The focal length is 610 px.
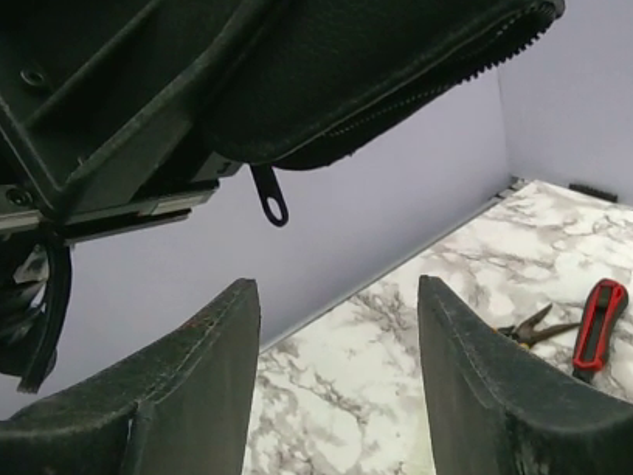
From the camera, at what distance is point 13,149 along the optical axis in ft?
0.516

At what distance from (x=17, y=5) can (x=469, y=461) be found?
0.162m

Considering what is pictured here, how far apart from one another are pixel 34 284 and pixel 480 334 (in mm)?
177

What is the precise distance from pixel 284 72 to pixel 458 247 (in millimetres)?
730

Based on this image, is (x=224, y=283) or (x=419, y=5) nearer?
(x=419, y=5)

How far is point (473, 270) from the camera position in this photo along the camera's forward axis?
779mm

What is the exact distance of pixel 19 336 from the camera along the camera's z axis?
0.246 metres

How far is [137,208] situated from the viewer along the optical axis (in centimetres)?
17.3

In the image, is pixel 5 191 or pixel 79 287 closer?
pixel 5 191

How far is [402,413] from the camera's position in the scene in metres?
0.616

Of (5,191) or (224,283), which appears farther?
(224,283)

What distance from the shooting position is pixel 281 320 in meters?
0.824

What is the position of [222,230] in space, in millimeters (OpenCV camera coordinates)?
(-111, -9, 737)

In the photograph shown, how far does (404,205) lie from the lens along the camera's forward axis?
2.890ft

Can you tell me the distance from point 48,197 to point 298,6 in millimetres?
77

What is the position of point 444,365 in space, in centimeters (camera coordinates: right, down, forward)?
(2.0, 2.0, 9.3)

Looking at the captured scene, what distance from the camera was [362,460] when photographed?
58.4 cm

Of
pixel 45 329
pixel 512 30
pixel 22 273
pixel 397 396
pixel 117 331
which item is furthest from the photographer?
pixel 117 331

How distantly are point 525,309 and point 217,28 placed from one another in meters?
0.630

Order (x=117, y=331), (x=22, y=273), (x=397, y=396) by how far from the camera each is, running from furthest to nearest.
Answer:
1. (x=117, y=331)
2. (x=397, y=396)
3. (x=22, y=273)

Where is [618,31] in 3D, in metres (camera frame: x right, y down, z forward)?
(0.369, -0.251, 0.707)

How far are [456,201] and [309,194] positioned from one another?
272mm

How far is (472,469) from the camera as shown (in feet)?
0.235
